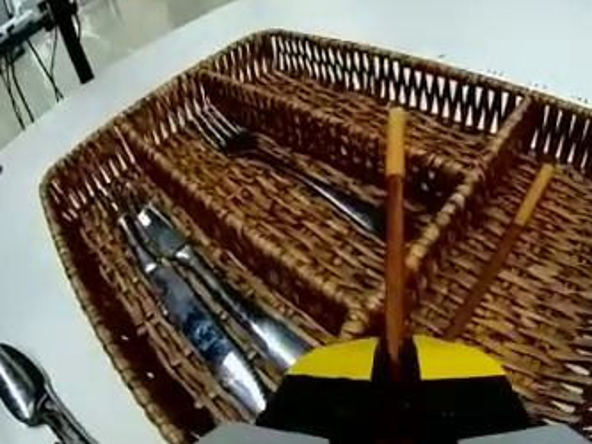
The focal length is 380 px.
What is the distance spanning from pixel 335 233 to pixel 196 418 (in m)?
0.125

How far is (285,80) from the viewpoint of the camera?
343 millimetres

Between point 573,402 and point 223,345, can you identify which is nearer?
point 573,402

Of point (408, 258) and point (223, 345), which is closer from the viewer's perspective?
point (408, 258)

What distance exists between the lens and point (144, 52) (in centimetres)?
53.1

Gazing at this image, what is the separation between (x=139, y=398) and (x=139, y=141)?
0.587 ft

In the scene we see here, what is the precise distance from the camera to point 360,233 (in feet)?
0.676

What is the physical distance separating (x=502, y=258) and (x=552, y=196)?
5.9 centimetres

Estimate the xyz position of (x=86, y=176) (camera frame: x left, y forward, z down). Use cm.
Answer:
(17.8, 27.7, -3.0)

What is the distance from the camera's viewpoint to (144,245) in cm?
23.9

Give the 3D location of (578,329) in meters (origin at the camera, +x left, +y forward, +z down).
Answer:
(-0.127, 0.135, 0.057)

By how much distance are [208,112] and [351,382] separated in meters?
0.283

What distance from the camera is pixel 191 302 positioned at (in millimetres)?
199

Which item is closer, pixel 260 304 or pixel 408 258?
pixel 408 258

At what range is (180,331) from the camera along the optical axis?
0.191m

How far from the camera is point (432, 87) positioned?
238mm

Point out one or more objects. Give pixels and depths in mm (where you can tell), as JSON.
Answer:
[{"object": "wicker cutlery tray", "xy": [139, 121], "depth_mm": 291}, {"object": "wooden chopstick", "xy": [395, 222]}]

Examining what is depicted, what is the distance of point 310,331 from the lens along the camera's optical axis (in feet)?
0.577
